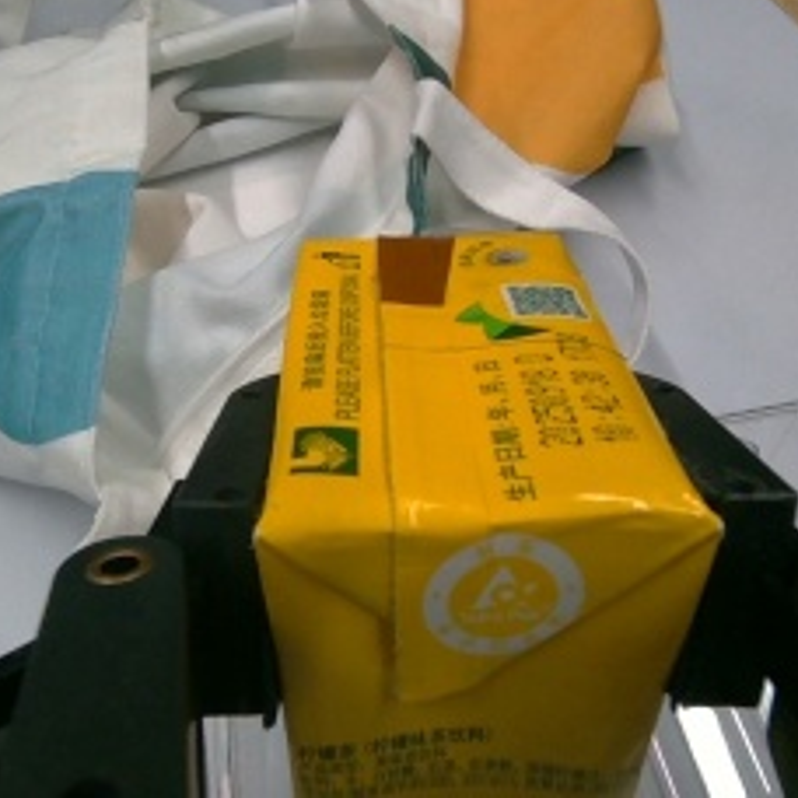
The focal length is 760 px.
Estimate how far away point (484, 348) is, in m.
0.09
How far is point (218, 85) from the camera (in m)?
0.34
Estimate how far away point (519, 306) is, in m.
0.10
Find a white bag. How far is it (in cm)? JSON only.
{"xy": [40, 246], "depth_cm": 22.9}
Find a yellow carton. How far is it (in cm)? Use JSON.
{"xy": [488, 537], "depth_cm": 6.8}
